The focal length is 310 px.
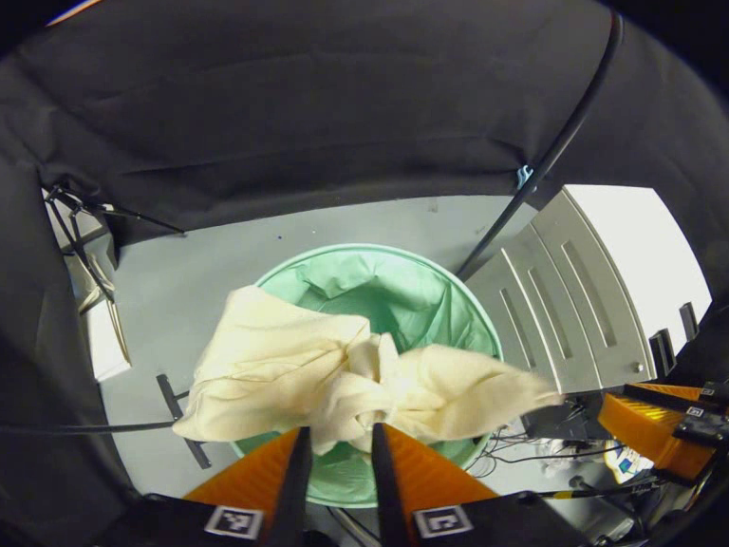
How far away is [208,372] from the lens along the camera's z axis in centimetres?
30.2

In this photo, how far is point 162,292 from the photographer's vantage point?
0.870 metres

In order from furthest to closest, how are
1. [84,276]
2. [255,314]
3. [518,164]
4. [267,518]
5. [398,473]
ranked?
[518,164]
[84,276]
[255,314]
[398,473]
[267,518]

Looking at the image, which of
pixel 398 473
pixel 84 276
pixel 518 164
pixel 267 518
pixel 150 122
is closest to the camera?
pixel 267 518

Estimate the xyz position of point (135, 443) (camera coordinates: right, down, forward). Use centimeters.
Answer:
(-67.4, 56.0, 56.6)

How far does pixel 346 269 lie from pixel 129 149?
30.84 inches

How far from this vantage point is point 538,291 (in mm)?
580

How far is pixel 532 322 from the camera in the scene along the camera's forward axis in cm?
60.4

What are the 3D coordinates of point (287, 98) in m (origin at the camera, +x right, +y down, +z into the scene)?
(-0.191, -0.535, 0.663)

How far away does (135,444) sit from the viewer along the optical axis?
0.563 meters

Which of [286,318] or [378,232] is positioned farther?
[378,232]

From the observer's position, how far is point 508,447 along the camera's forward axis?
72.2 cm

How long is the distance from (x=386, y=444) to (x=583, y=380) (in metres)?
0.566

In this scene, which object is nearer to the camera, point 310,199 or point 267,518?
point 267,518

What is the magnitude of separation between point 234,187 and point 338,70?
539 mm

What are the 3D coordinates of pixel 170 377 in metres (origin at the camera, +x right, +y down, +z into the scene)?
(-0.579, 0.346, 0.723)

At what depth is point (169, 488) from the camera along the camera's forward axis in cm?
51.4

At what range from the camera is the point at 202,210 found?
0.947 m

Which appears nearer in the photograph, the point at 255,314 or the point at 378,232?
the point at 255,314

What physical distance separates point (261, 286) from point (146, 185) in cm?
75.4

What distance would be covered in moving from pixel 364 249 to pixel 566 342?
46.3 cm

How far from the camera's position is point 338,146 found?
34.21 inches

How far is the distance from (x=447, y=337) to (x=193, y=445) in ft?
2.418
